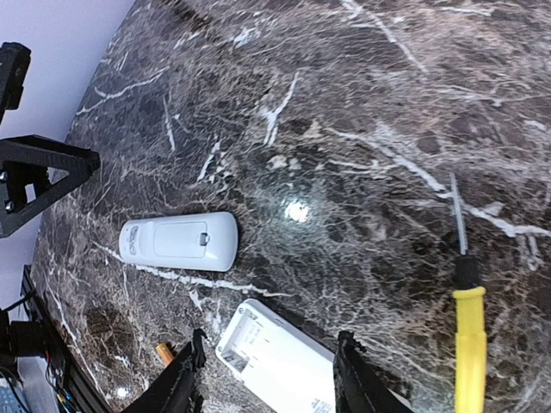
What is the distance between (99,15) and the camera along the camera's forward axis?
1.585ft

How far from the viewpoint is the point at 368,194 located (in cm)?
18.3

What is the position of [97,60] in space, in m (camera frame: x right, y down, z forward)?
(-0.374, -0.323, 0.521)

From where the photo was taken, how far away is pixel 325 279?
186 millimetres

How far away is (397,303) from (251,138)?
16.7 centimetres

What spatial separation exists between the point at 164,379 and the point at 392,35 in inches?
10.17

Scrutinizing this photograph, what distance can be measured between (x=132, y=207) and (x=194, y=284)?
0.127 metres

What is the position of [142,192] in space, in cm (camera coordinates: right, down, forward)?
(-13.5, -1.6, 29.9)

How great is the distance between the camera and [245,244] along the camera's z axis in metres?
0.222

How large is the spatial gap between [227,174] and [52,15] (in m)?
0.568

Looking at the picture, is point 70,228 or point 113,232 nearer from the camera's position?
point 113,232

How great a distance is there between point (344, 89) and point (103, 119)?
36.9 centimetres

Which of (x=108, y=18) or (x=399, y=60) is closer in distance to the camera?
(x=399, y=60)

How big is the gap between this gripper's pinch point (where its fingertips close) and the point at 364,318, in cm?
9.7

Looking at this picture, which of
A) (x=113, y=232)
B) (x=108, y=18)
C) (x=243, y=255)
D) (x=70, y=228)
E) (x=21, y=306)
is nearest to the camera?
(x=243, y=255)

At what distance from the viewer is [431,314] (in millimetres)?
148

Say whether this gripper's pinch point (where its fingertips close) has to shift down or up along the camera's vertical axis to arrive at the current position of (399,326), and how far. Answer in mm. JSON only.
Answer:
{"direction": "down", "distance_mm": 20}

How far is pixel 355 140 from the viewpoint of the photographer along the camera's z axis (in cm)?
19.5

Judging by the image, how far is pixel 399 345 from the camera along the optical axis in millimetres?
153

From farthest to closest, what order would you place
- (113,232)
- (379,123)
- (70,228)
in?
(70,228), (113,232), (379,123)

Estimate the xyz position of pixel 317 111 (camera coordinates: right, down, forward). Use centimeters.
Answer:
(3.8, -7.3, 21.5)

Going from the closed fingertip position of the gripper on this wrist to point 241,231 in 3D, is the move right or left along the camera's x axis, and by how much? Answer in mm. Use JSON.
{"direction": "left", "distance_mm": 20}

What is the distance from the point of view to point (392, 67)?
19.1cm

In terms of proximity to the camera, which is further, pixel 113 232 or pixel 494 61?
pixel 113 232

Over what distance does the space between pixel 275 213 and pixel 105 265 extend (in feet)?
0.759

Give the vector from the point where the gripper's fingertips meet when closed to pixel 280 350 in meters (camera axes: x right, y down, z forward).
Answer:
(0.008, 0.039, 0.079)

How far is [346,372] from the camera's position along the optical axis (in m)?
0.075
